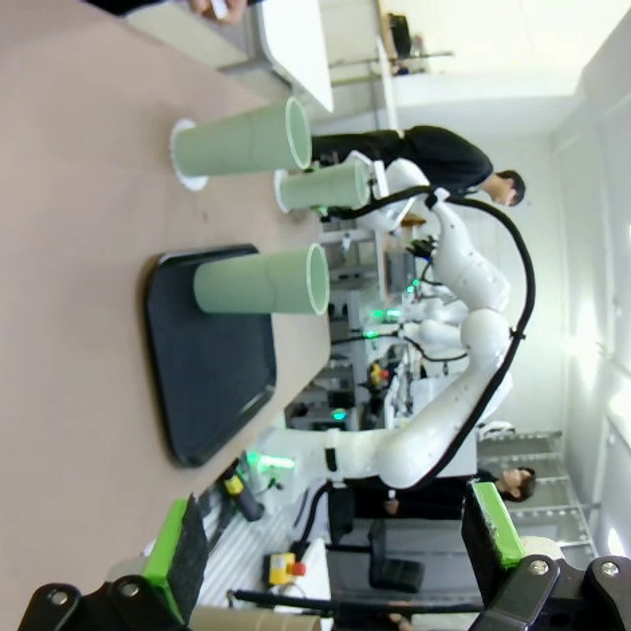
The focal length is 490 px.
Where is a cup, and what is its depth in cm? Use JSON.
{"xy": [276, 282], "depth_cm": 57.4}
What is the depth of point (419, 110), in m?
3.764
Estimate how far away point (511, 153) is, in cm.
474.8
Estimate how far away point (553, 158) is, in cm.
461.1
